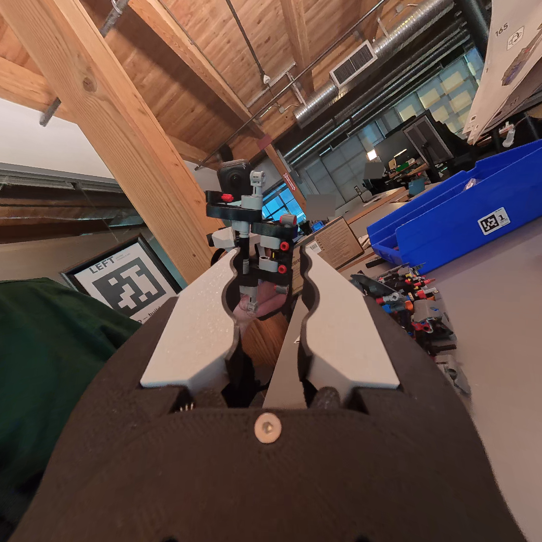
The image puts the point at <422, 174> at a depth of 4.6 m.
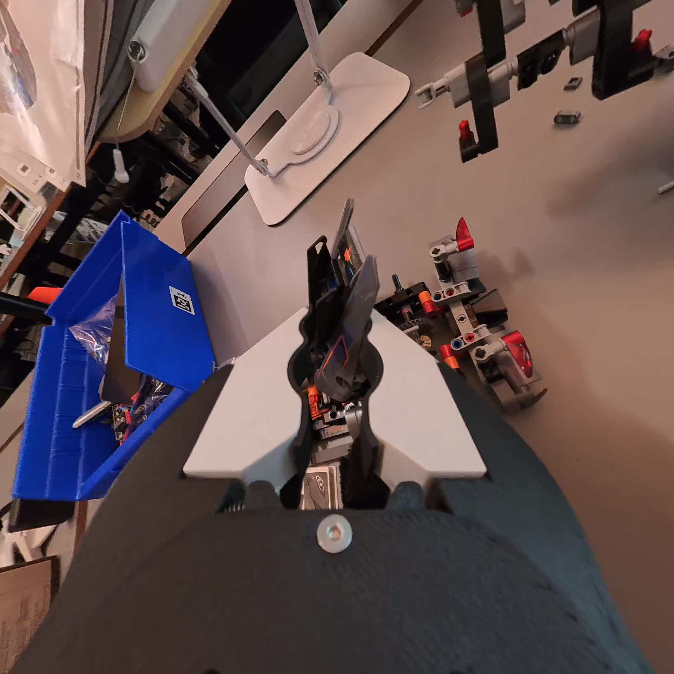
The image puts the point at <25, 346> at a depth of 2.7 m.
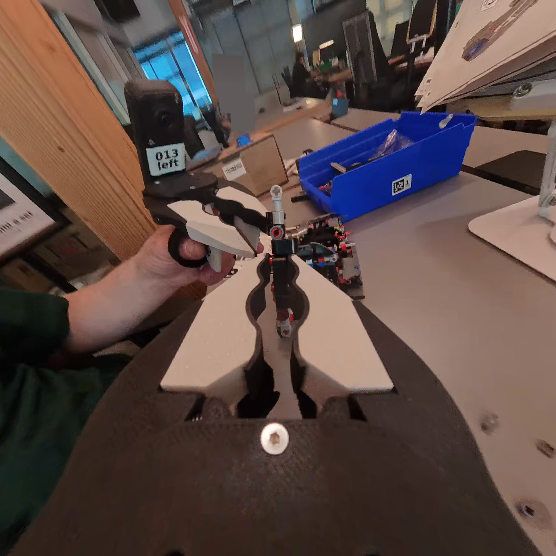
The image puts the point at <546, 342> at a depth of 0.2 m.
